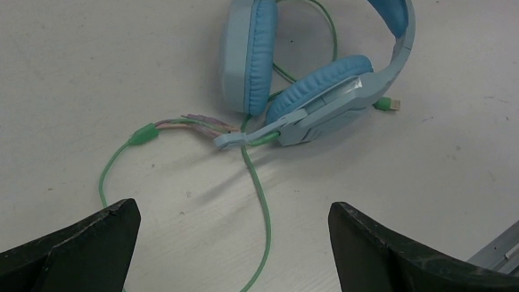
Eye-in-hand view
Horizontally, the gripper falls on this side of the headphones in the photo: left
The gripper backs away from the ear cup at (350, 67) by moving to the left.
